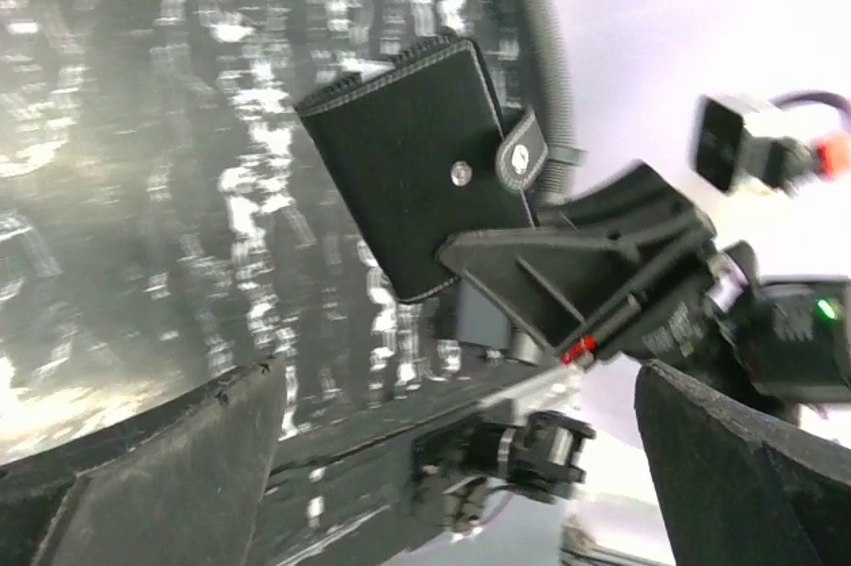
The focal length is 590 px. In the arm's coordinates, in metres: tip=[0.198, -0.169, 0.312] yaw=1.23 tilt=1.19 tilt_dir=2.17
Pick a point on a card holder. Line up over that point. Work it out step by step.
Card holder: pixel (407, 132)
Going straight down, the gripper lands at: (1, 319)
Offset right in the picture ≈ 0.062 m
Offset up in the picture ≈ 0.082 m
Picture right, in the arm's axes = (cos(yaw), sin(yaw)) = (cos(1.23), sin(1.23)) = (0.334, 0.942)
Picture up, in the arm's axes = (-sin(yaw), cos(yaw)) = (-0.942, 0.334)
Move = offset right × picture right + offset up × picture up = 0.062 × (0.334, 0.942) + 0.082 × (-0.942, 0.334) = (-0.057, 0.086) m
Goal = tip + move = (0.198, -0.169) + (-0.057, 0.086) = (0.141, -0.083) m
Distance to move = √((-0.057)² + 0.086²) = 0.103 m
Lined up before moving (within 0.02 m)? 0.103 ≥ 0.02, so no
